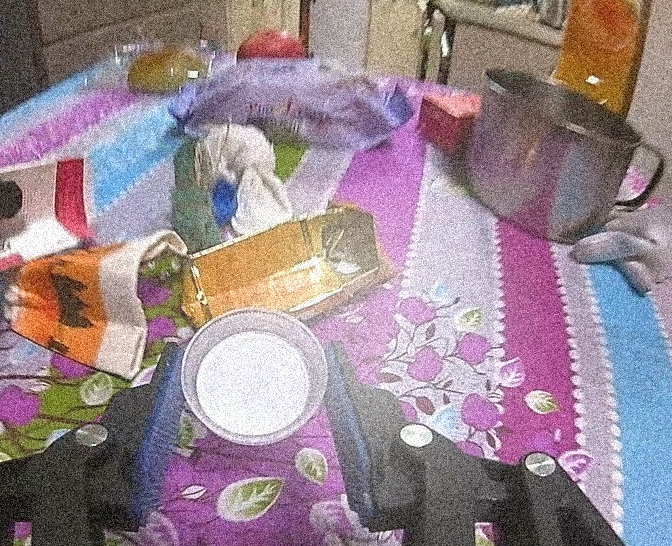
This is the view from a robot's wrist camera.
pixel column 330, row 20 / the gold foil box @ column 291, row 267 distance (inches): 112.3
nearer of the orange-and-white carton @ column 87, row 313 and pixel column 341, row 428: pixel column 341, row 428
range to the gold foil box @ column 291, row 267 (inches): 8.2
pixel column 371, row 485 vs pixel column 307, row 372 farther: pixel column 307, row 372
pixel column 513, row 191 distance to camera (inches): 11.4
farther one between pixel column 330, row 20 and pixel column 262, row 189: pixel column 330, row 20
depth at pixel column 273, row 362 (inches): 5.0
